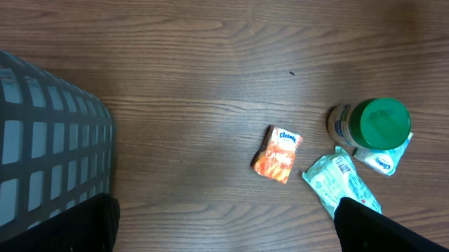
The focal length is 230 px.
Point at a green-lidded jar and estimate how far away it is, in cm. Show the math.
Location: (368, 124)
Endpoints: (369, 99), (369, 148)
Size in the image = 148 - 99 = 49 px
Real size ~ 6.1 cm
Distance from the camera = focal length * real size / size in the image = 230 * 6.1 / 49 = 28.6 cm
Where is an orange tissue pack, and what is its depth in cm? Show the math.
Location: (275, 156)
Endpoints: (268, 177), (285, 130)
Size in the image = sqrt((285 - 268)**2 + (177 - 130)**2) = 50 px
Real size ~ 7.2 cm
Distance from the camera = focal length * real size / size in the image = 230 * 7.2 / 50 = 33.1 cm
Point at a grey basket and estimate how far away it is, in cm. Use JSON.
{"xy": [58, 125], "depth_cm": 19.3}
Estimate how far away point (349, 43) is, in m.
0.361
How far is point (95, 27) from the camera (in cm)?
34.6
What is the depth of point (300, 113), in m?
0.359
